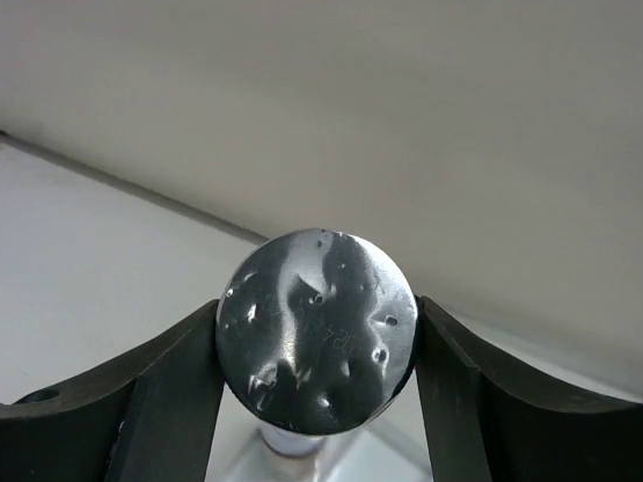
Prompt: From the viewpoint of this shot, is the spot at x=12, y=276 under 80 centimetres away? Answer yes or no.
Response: Yes

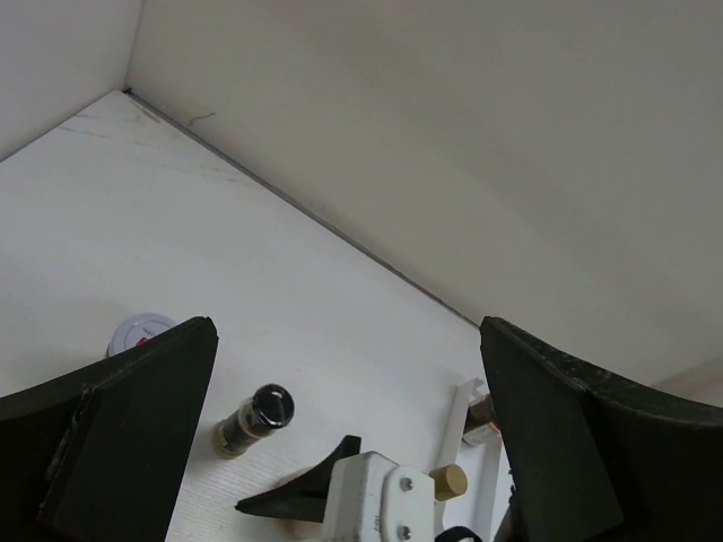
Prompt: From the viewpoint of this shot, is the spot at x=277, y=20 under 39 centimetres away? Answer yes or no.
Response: No

